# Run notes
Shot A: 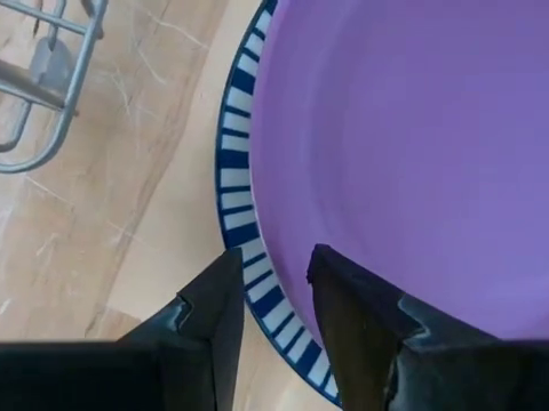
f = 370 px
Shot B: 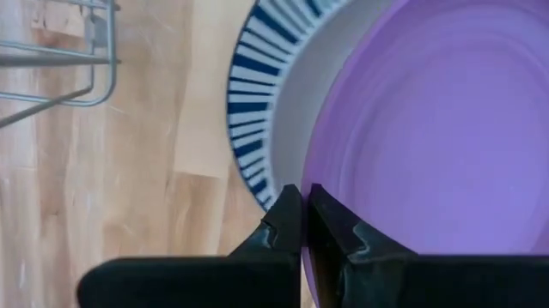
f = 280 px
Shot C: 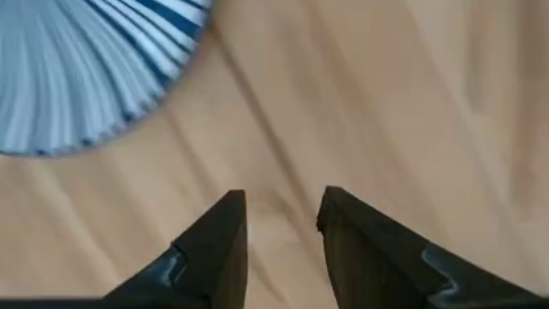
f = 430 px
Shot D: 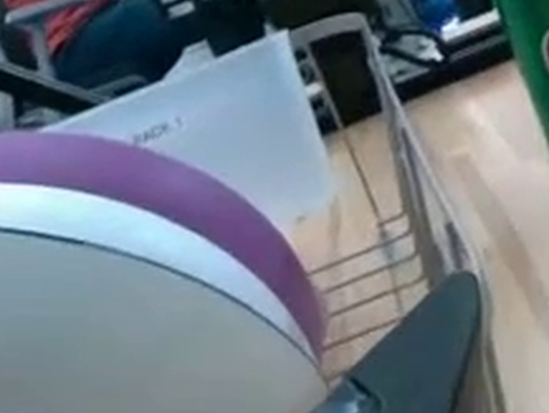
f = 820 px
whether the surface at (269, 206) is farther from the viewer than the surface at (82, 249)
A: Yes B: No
A
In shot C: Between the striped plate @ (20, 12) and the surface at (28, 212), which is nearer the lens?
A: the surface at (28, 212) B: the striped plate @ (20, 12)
B
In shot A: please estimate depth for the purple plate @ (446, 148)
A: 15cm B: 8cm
A
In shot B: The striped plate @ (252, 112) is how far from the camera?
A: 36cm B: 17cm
B
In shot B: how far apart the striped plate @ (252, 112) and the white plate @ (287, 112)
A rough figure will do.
2cm
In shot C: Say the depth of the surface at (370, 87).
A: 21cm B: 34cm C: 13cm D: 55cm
A
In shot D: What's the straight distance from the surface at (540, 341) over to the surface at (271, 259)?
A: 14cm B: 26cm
A
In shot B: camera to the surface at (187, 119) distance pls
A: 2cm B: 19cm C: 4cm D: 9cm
B
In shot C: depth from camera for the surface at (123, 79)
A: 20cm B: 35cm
A
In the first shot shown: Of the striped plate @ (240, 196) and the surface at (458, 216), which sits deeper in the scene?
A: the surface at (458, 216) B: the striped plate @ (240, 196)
A
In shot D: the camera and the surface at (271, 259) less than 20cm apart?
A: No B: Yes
A
